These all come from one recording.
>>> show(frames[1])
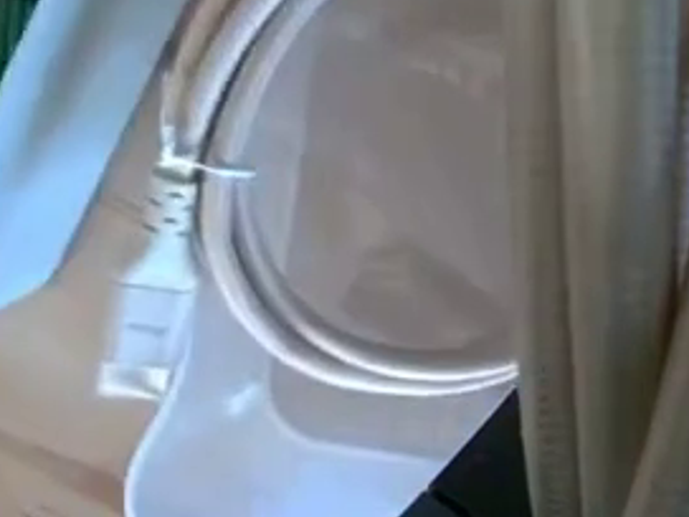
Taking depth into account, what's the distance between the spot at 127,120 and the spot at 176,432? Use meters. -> Around 0.10 m
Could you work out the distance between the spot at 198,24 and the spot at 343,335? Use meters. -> Around 0.08 m
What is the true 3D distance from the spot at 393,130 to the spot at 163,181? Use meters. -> Around 0.09 m
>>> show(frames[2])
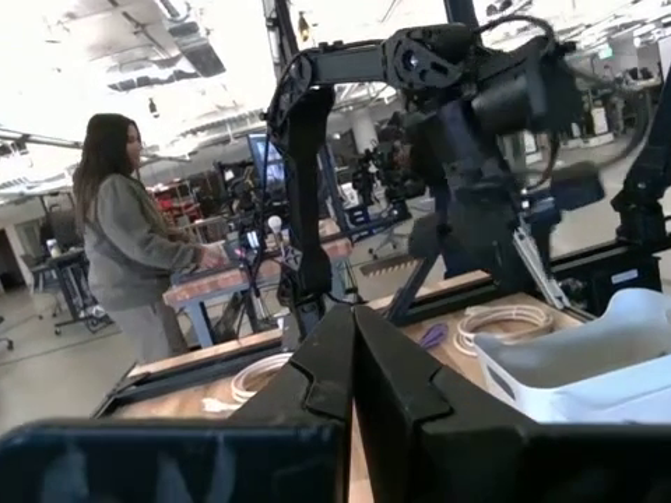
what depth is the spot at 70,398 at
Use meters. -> Around 3.29 m
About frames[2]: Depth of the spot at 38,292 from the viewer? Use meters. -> Around 4.85 m
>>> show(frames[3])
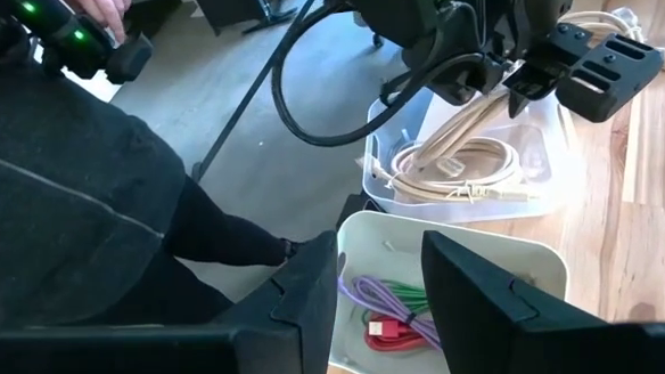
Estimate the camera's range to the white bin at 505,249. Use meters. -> Around 0.30 m
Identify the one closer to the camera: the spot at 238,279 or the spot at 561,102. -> The spot at 561,102
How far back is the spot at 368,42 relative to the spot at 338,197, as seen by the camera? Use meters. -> Around 0.48 m
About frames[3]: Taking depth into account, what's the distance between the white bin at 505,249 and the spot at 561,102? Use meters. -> Around 0.13 m
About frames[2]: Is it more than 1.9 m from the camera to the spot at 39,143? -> Yes
